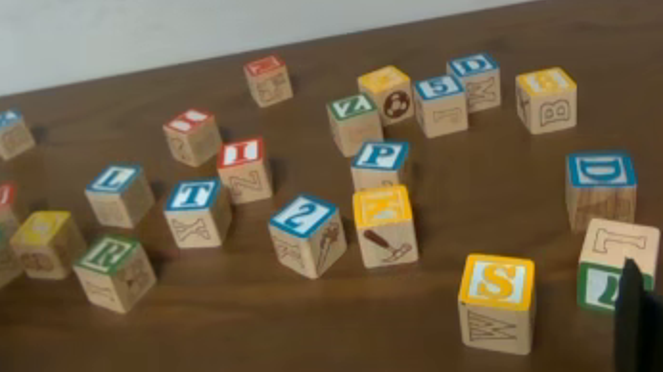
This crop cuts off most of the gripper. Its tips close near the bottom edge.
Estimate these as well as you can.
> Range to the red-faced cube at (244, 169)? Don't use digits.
four hundred two millimetres
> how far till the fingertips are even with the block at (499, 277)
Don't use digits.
one hundred fifty-five millimetres
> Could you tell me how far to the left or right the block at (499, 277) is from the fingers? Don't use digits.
right ninety millimetres
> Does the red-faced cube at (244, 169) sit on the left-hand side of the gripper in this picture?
yes
